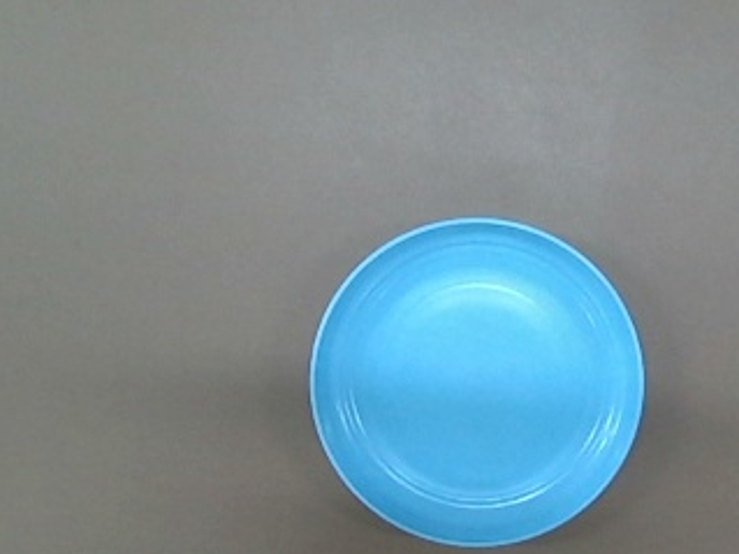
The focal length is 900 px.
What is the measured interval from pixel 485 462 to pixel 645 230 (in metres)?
0.172

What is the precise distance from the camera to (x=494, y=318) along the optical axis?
1.770 ft

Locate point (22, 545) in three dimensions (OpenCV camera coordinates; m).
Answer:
(-0.220, 0.173, 0.594)

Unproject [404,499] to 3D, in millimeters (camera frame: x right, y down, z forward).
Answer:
(22, 136, 543)

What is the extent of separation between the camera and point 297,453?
568mm

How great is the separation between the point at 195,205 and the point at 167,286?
0.174 feet

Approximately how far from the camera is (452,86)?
0.544 m

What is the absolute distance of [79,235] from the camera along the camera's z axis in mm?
579

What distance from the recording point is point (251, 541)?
0.574 meters

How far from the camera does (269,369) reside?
56.7cm

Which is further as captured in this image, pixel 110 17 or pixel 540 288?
pixel 110 17

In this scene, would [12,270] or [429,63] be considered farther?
[12,270]

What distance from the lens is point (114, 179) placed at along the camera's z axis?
1.882ft

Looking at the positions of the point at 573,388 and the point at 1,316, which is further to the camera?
the point at 1,316

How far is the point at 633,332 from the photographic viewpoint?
50.8cm

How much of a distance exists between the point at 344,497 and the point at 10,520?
8.44 inches

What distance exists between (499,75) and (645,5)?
0.095m

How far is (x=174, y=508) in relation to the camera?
1.902 feet

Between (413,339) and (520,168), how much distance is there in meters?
0.122

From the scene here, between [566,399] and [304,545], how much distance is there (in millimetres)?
191

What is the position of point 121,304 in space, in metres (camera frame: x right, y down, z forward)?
(-0.151, 0.018, 0.577)
